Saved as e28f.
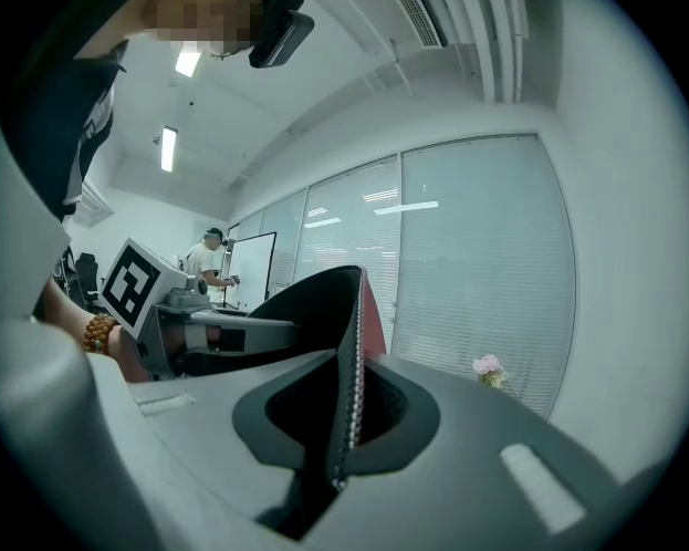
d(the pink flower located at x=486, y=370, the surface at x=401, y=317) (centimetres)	62
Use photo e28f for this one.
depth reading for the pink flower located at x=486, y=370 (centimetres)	40
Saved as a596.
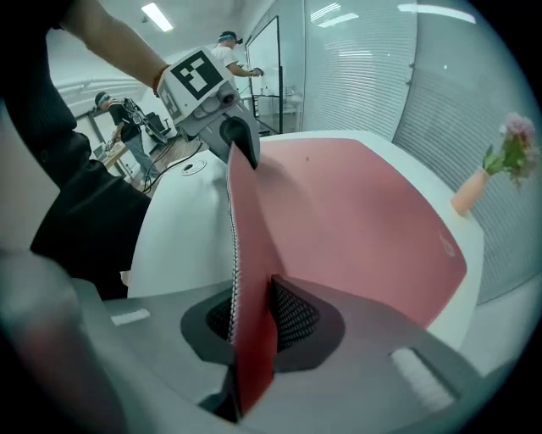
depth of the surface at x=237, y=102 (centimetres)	16
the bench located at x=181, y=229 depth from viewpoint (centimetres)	16
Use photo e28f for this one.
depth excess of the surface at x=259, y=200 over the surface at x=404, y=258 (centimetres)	154
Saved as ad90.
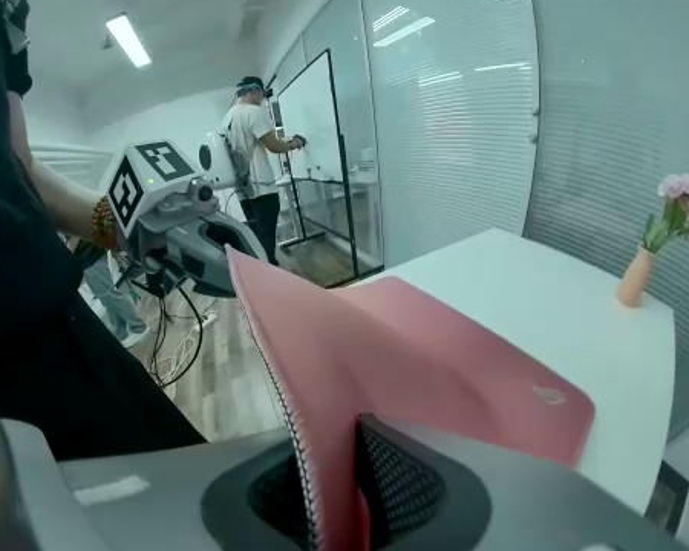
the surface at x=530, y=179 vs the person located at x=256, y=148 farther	person located at x=256, y=148
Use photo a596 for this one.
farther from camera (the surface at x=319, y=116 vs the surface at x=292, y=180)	surface at x=319, y=116
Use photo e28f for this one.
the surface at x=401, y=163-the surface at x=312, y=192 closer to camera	surface at x=401, y=163
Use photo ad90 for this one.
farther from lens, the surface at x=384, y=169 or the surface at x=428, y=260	surface at x=384, y=169
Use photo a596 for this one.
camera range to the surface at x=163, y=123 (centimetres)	263
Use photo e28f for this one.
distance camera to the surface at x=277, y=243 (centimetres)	201
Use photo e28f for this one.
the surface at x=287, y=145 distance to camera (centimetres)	230
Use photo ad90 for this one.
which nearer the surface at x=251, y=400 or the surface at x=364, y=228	surface at x=251, y=400
